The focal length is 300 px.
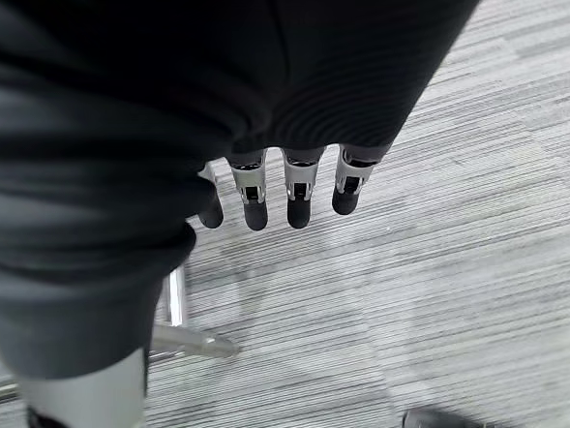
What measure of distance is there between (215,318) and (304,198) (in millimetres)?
573

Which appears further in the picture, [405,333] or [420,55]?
[405,333]

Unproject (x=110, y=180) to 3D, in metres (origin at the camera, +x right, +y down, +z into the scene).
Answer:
(-0.031, -0.006, 0.054)

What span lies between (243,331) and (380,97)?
2.090 ft

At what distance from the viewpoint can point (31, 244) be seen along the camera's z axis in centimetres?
5.4

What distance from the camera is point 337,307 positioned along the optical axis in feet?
2.008

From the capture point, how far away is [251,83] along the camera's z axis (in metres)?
0.063

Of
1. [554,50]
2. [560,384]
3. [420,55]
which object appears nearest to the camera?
[420,55]

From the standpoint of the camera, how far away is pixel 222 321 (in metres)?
0.654

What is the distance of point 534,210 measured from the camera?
594mm

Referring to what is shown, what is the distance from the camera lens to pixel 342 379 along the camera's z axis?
0.572 m

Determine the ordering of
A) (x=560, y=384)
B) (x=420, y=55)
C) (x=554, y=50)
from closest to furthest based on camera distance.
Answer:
(x=420, y=55) < (x=560, y=384) < (x=554, y=50)

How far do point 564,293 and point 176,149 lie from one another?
0.718 m

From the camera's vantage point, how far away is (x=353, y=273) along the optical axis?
2.051 ft

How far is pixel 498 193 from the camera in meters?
0.617

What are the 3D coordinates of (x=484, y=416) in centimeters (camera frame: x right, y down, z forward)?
(34.1, 34.7, 50.9)

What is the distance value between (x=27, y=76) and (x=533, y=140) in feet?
2.656

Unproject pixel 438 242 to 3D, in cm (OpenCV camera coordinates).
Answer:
(30.3, 5.7, 60.9)

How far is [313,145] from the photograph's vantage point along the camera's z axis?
9.7 centimetres

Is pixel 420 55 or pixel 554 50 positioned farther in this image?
pixel 554 50

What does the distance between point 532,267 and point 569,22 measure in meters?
0.566

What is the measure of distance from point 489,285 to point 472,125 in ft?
1.102
